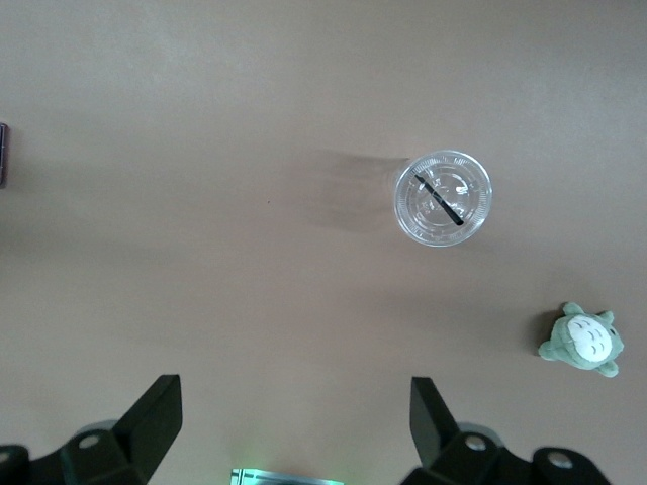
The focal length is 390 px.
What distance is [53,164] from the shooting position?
1.714 feet

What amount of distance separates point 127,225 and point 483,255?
1.654ft

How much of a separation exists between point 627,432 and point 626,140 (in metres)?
0.48

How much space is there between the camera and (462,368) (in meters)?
0.61

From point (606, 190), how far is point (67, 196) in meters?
0.74

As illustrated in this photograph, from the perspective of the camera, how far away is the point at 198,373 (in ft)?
2.01

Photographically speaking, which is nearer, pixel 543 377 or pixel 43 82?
pixel 43 82

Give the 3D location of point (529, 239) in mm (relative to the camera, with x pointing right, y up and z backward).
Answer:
(286, 6, -549)

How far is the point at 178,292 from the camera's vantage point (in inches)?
22.58

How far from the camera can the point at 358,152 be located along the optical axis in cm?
51.7

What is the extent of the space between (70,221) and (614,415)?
0.89 m

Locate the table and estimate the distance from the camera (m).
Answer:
[294,399], 0.624 m

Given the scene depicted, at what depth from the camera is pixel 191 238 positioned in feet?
1.81

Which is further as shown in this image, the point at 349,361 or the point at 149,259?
the point at 349,361

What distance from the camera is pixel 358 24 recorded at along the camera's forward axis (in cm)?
47.4

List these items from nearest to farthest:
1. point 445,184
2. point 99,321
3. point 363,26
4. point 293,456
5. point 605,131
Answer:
1. point 445,184
2. point 363,26
3. point 605,131
4. point 99,321
5. point 293,456

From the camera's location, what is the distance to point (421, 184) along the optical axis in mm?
390

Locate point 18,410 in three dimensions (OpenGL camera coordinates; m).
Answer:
(-0.502, -0.272, -0.633)

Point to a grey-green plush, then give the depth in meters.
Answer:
(583,341), 0.527 meters

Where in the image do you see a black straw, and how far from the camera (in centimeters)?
(455, 216), 36.1 centimeters
